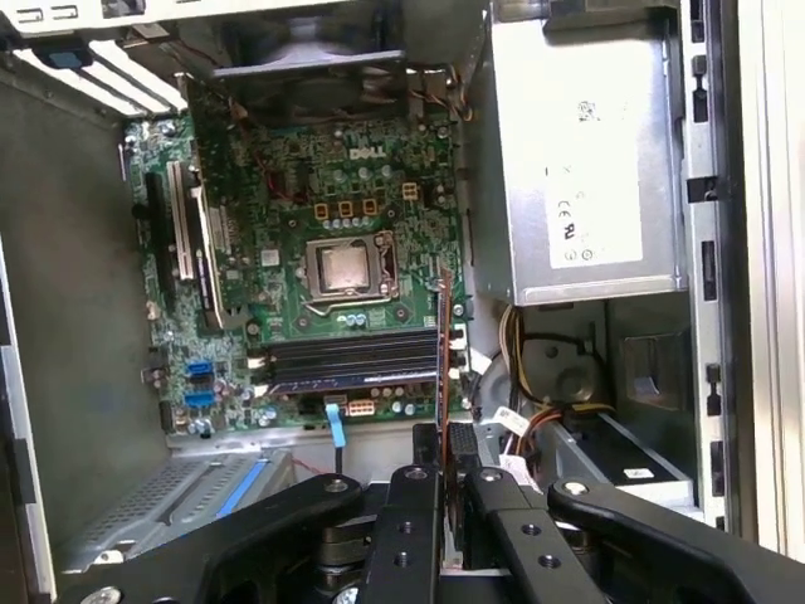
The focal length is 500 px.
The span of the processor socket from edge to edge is 47 mm.
